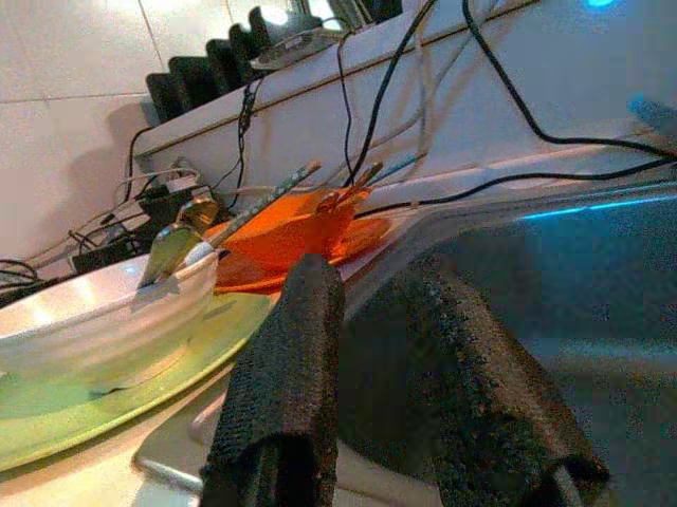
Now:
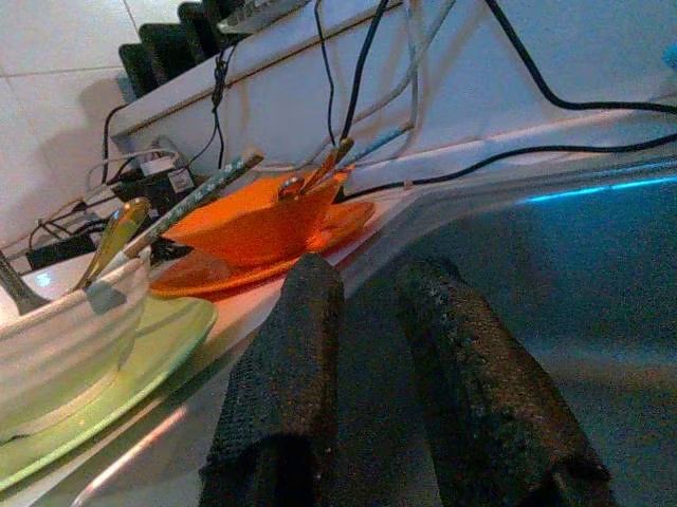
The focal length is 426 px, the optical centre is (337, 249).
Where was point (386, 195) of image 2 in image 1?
[398, 213]
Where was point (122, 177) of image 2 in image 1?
[147, 194]
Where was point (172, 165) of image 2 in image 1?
[196, 183]
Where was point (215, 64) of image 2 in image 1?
[243, 95]
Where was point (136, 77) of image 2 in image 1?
[161, 103]
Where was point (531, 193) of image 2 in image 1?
[522, 213]
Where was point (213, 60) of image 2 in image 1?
[240, 91]
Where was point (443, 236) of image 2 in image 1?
[449, 246]
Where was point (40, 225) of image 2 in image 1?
[70, 235]
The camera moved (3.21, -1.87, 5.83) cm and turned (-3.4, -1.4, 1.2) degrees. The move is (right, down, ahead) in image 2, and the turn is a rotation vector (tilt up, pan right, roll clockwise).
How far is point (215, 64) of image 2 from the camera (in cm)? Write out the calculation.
Match in image 1: (243, 95)
Lens distortion: small
Corrected for the turn = (243, 95) rotated by (3.4, 1.4, -1.2) degrees = (248, 69)
Disparity in x = 248 - 215 = 33 px
Pixels from centre = 248 - 337 = -89 px
Depth = (focal length · move right - pixels from centre · move ahead) / disparity = (426 · 3.21 - (-89) · 5.83) / 33 = (1367.46 - (-518.87)) / 33 = 1886.33 / 33 = 57.2 cm
